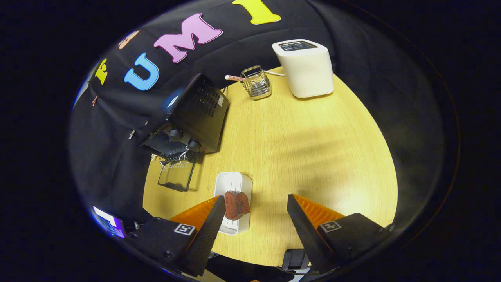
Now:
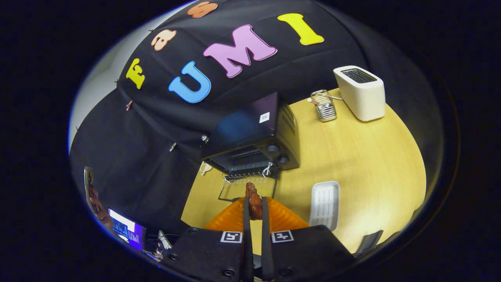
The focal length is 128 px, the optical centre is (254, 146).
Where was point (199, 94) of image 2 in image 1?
[148, 81]
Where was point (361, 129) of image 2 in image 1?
[295, 108]
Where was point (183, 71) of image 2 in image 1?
[136, 63]
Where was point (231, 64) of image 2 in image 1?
[177, 50]
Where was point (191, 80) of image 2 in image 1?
[142, 69]
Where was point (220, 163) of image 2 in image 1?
[157, 147]
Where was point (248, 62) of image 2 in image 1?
[192, 47]
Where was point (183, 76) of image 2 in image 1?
[136, 67]
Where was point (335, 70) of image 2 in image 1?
[274, 44]
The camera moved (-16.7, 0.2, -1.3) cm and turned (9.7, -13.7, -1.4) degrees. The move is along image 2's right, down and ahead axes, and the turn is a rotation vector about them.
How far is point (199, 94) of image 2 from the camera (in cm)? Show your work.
In image 1: (148, 81)
Lens distortion: too large to triangulate
Depth by eye: about 78.9 cm
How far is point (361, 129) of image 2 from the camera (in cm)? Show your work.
In image 1: (295, 108)
Lens distortion: too large to triangulate
Depth by eye: about 31.7 cm
